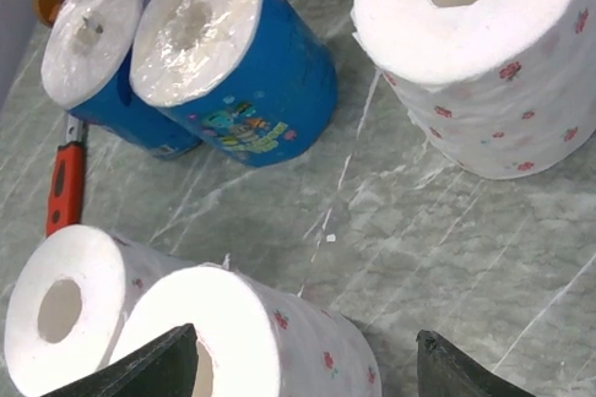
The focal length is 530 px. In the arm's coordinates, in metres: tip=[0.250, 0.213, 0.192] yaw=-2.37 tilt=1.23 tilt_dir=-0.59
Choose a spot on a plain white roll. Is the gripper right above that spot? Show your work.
Plain white roll: pixel (87, 275)
Where the gripper would land: (477, 389)
Error right in the picture ~ -0.188 m
Error up in the picture ~ 0.065 m
Picture right, in the arm's axes = (cos(yaw), sin(yaw)) = (cos(-2.37), sin(-2.37)) = (-0.717, -0.697)
Picture up, in the arm's axes = (-sin(yaw), cos(yaw)) = (0.697, -0.717)
Move = error right * picture right + error up * picture up = -0.188 * (-0.717, -0.697) + 0.065 * (0.697, -0.717) = (0.180, 0.084) m
New position = tip + move = (0.250, 0.213) + (0.180, 0.084) = (0.430, 0.297) m
Length of the move = sqrt(0.180**2 + 0.084**2) = 0.199 m
Lined up (within 0.02 m)? 0.199 >= 0.02, so no
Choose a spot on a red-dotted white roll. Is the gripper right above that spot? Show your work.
Red-dotted white roll: pixel (496, 54)
Where the gripper would land: (477, 389)
Error right in the picture ~ 0.050 m
Error up in the picture ~ 0.122 m
Picture right, in the arm's axes = (cos(yaw), sin(yaw)) = (cos(-2.37), sin(-2.37)) = (-0.717, -0.697)
Picture up, in the arm's axes = (-sin(yaw), cos(yaw)) = (0.697, -0.717)
Move = error right * picture right + error up * picture up = 0.050 * (-0.717, -0.697) + 0.122 * (0.697, -0.717) = (0.049, -0.122) m
New position = tip + move = (0.250, 0.213) + (0.049, -0.122) = (0.299, 0.091) m
Length of the move = sqrt(0.049**2 + (-0.122)**2) = 0.131 m
Lined up (within 0.02 m)? 0.131 >= 0.02, so no
